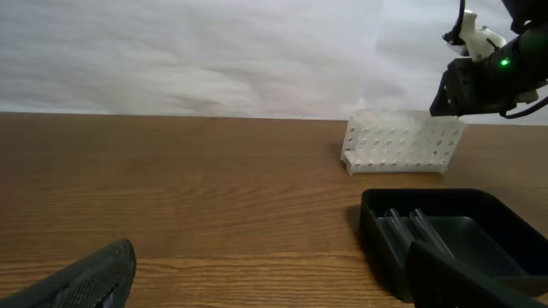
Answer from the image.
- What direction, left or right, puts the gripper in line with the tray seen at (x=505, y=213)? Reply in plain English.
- Pretty sure it's right.
